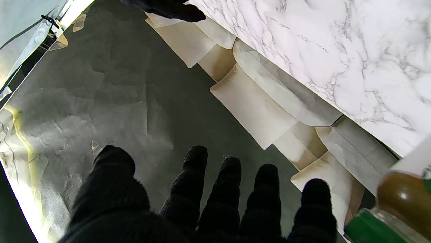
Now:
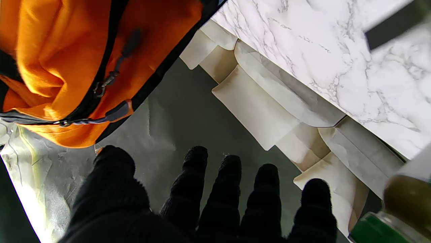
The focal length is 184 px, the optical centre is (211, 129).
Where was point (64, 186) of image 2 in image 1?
[61, 184]
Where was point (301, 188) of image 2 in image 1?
[299, 187]
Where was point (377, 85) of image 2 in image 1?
[373, 85]
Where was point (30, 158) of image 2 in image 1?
[26, 156]
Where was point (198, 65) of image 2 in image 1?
[197, 64]
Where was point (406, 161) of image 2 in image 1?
[401, 160]
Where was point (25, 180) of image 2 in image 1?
[21, 177]
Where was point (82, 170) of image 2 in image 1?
[79, 168]
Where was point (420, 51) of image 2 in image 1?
[415, 51]
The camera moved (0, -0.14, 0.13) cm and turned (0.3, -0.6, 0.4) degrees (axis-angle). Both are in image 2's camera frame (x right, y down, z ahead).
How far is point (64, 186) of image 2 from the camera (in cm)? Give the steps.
In image 1: (61, 184)
Lens distortion: small
Corrected for the turn = (61, 184) rotated by (-0.3, 0.6, -0.4) degrees = (64, 186)
Parallax in x = 64 - 64 = 0 px, too small to triangulate
Estimated depth ≈ 77.1 cm
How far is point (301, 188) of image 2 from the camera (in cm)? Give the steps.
In image 1: (299, 187)
Lens distortion: small
Corrected for the turn = (299, 187) rotated by (-0.3, 0.6, -0.4) degrees = (302, 188)
Parallax in x = 302 - 301 = 1 px, too small to triangulate
Estimated depth ≈ 57.5 cm
